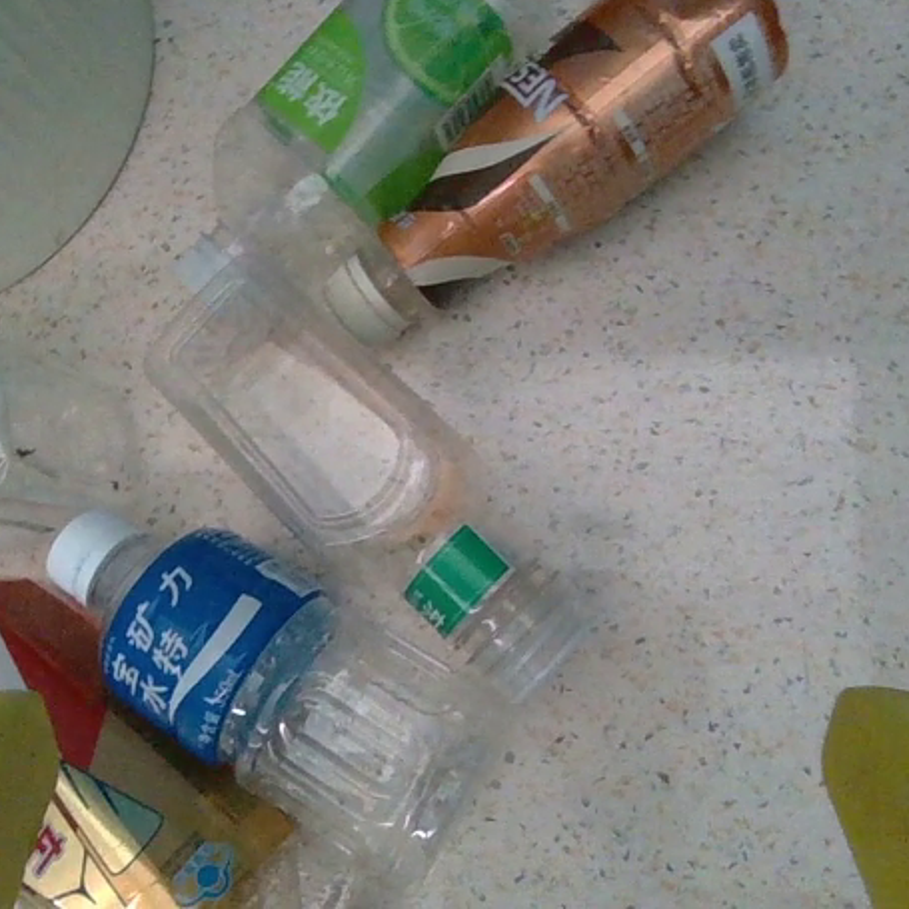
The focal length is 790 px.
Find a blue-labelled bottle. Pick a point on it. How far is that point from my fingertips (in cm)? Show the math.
Where the fingertips would meet: pixel (436, 727), depth ≈ 9.3 cm
Blue-labelled bottle: pixel (338, 724), depth ≈ 21.7 cm
Forward = object depth − fingertip depth = 21.7 − 9.3 = 12.4 cm
Right of the fingertips ≈ -2.5 cm
Down from the fingertips ≈ 4.5 cm
Distance = √(forward² + right² + down²) = √(12.4² + (-2.5)² + 4.5²) = 13.4 cm
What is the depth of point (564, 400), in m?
0.279
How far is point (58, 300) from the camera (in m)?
0.330
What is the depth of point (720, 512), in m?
0.263
